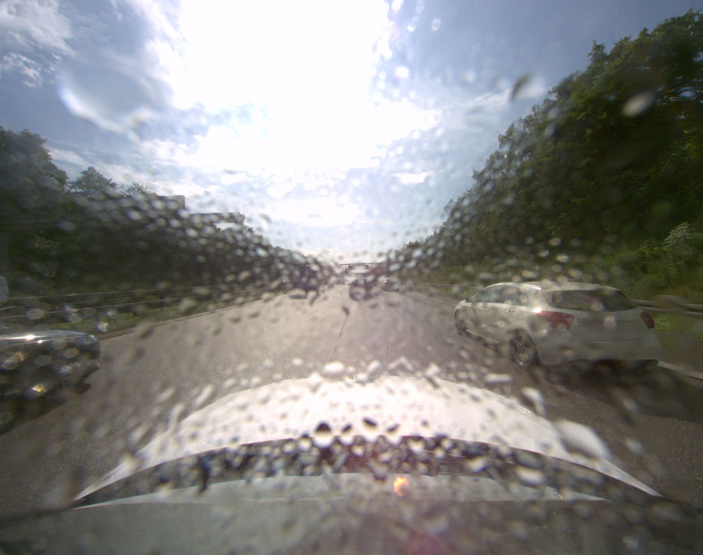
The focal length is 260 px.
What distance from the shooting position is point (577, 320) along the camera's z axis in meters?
3.40

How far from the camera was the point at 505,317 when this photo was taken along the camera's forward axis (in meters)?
4.74

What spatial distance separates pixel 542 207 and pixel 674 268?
12.3 metres

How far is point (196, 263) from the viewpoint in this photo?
189 ft

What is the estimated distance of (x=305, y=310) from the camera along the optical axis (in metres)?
12.4

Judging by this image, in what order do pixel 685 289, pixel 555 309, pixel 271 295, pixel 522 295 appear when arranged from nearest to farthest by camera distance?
pixel 555 309 < pixel 522 295 < pixel 685 289 < pixel 271 295

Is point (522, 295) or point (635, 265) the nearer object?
point (522, 295)

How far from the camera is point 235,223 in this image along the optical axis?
2051 centimetres

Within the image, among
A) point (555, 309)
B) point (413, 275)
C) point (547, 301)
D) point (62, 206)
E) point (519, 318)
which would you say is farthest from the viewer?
point (413, 275)

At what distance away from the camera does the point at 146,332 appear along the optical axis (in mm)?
7618

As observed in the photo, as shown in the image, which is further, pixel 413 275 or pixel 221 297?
pixel 413 275

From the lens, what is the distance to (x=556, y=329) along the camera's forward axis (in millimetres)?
3571

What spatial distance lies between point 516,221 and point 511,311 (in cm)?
2407

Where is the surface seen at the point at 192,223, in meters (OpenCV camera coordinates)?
(-13.03, -4.09, 20.86)

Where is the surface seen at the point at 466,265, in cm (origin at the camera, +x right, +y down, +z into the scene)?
(1529, -148, 3654)

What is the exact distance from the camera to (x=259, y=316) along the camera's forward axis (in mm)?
10764

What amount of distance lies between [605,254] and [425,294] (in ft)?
39.0

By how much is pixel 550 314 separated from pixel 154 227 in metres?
26.7

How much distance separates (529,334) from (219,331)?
7.63 metres

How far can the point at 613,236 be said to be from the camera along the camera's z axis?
16971 mm

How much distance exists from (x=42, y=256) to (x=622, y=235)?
55005mm

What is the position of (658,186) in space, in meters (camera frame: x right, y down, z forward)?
(15.79, -4.61, 13.73)

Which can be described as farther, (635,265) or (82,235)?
(82,235)
